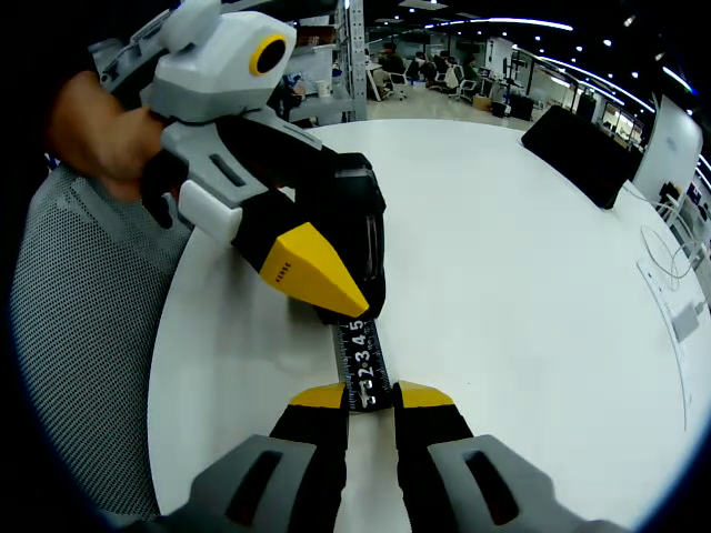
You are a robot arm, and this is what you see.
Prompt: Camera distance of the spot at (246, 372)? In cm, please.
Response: It's roughly 12.8 cm from the lens.

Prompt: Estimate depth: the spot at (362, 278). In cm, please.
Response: About 11.2 cm from the camera.

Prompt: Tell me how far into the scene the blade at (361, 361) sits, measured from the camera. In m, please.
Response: 0.118 m from the camera.

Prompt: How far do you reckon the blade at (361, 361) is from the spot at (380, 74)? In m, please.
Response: Around 4.571 m, point to point.

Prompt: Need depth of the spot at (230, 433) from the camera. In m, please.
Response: Close to 0.102 m.

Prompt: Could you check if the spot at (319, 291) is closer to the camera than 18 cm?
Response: yes

